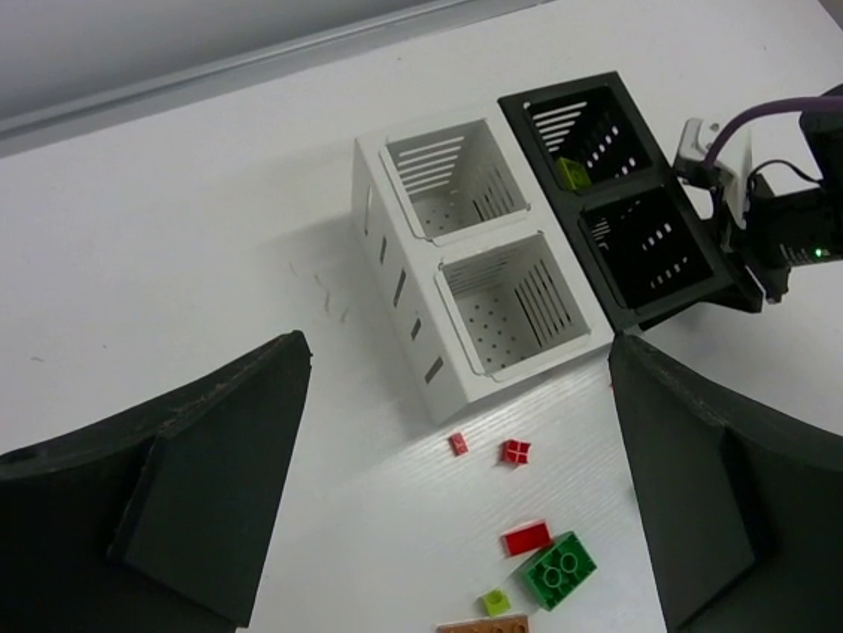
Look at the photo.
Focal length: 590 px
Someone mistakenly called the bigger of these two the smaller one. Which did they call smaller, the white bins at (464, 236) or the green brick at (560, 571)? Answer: The white bins
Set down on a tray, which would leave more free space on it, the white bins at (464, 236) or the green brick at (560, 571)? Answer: The green brick
